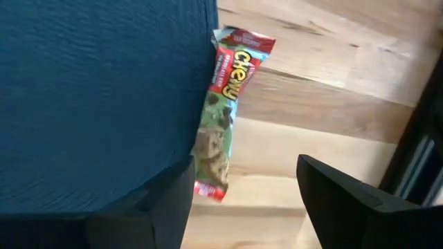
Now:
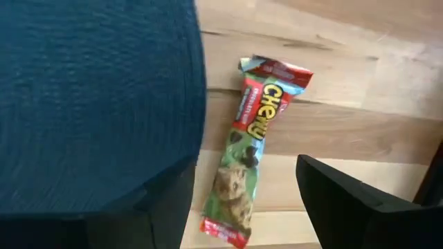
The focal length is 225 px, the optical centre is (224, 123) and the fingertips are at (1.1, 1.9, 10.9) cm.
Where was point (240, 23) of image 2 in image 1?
[250, 4]
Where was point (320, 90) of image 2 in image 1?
[309, 68]
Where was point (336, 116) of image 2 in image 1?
[321, 93]
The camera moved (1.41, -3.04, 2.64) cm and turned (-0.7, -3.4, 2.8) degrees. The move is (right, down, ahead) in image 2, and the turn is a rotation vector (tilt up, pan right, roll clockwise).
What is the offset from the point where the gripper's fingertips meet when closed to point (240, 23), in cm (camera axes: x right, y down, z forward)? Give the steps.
In image 1: (250, 4)
Lens distortion: small
With the camera's turn undone = (250, 4) rotated by (0.7, 3.4, -2.8) degrees = (258, -2)
Shift in y = -2 - 23 = -25 px
Pixels from centre = -2 - 123 = -125 px
Depth = (focal length * move down - pixels from centre * move ahead) / shift = (225 * (-3.04) - (-125) * 2.64) / (-25) = (-684 - (-330)) / (-25) = -354 / (-25) = 14.2 cm
Right of the camera = (x - centre x) * depth / focal length = (240 - 224) * 14.2 / 225 = 1.0 cm
Down from the camera = (y - centre y) * depth / focal length = (23 - 123) * 14.2 / 225 = -6.3 cm
Offset = (right, down, depth) - fingertips = (1.0, -6.3, 14.2) - (1.1, 1.9, 10.9) = (-0.1, -8.2, 3.3) cm
Between the fingers? no
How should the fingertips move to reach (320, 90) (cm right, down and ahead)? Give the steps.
In image 1: (309, 68)
Lens distortion: small
With the camera's turn undone = (309, 68) rotated by (0.7, 3.4, -2.8) degrees = (322, 59)
Shift in y = 59 - 90 = -31 px
Pixels from centre = 59 - 123 = -64 px
Depth = (focal length * move down - pixels from centre * move ahead) / shift = (225 * (-3.04) - (-64) * 2.64) / (-31) = (-684 - (-168.96)) / (-31) = -515.04 / (-31) = 16.6 cm
Right of the camera = (x - centre x) * depth / focal length = (320 - 224) * 16.6 / 225 = 7.1 cm
Down from the camera = (y - centre y) * depth / focal length = (90 - 123) * 16.6 / 225 = -2.4 cm
Offset = (right, down, depth) - fingertips = (7.1, -2.4, 16.6) - (1.1, 1.9, 10.9) = (6.0, -4.3, 5.7) cm
Between the fingers? no
